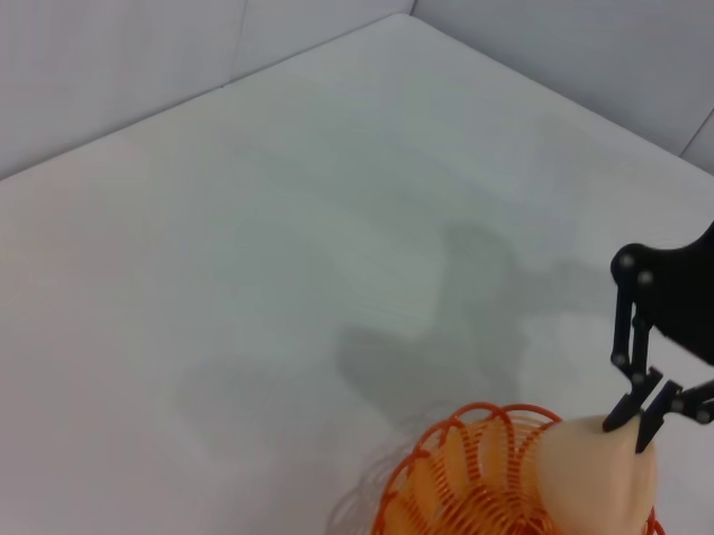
The point at 180,34 is how far from the camera? No need to be exact.
Answer: About 514 millimetres
Depth estimate for the point at 262,315, please. No need to be exact.
Answer: About 430 millimetres
Quick sanity check: the point at 187,133 more than 1200 millimetres out from the camera?
Answer: No
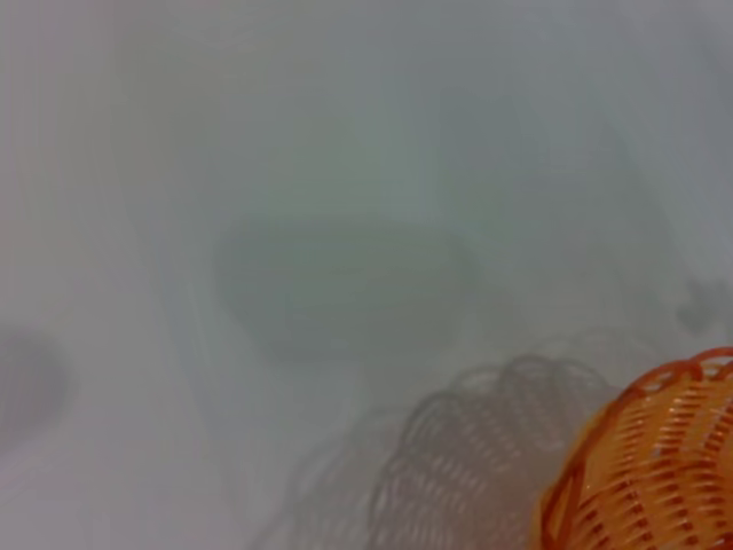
The point at 345,93 is how far from the camera? No need to be exact.
Answer: About 286 millimetres
Depth estimate for the point at 266,53, please. No need to be exact.
Answer: About 270 millimetres
Quick sanity check: the point at 274,65 more than 100 millimetres out from the camera?
Answer: Yes
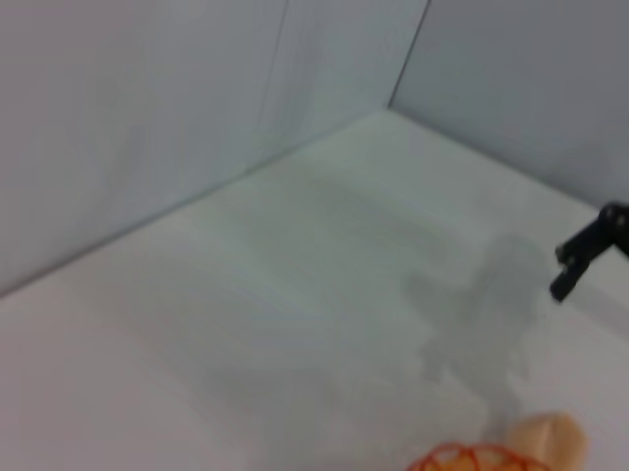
The point at 204,105 is how far from the camera? No need to be exact.
Answer: About 539 millimetres
Depth estimate for the point at 15,221, please. No need to be exact.
Answer: About 429 millimetres
Quick sanity check: the point at 141,172 more than 300 millimetres out from the camera?
Answer: Yes
